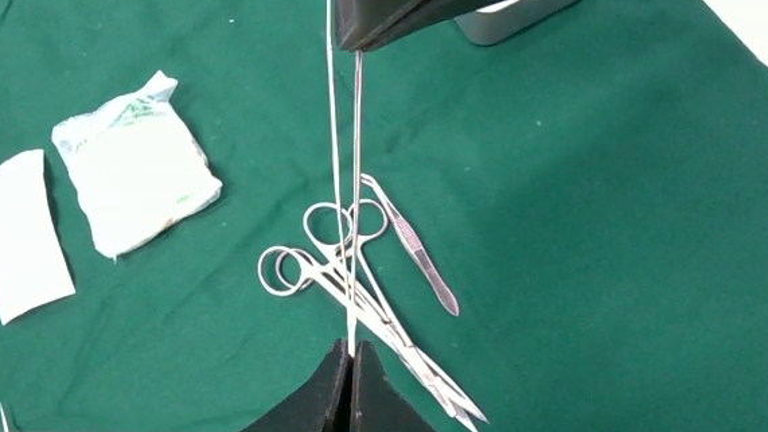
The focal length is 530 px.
Can the hand, opened 10 cm, get around the white printed paper packet at (137, 166)? (Y/N)

Y

I want to know how far the white printed paper packet at (137, 166) is from the camera. In cm, please.

roughly 33.3 cm

